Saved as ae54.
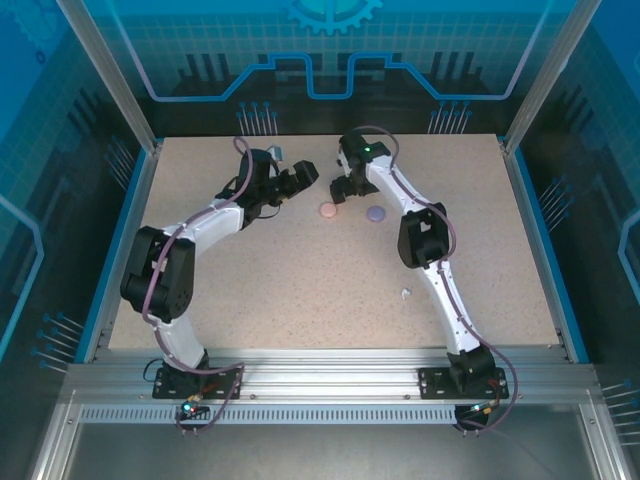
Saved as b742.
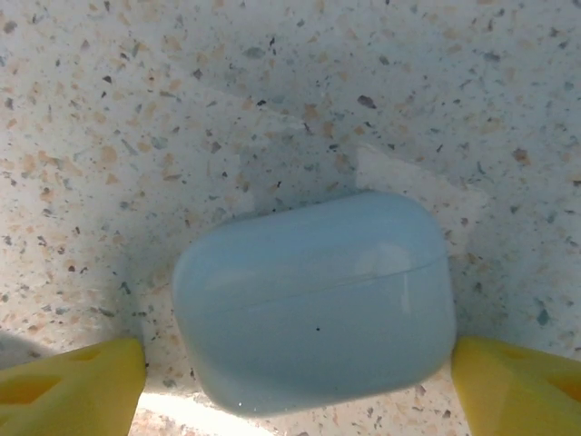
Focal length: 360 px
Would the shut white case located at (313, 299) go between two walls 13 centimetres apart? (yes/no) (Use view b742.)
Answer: Yes
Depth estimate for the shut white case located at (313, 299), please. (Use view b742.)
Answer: About 7.5 centimetres
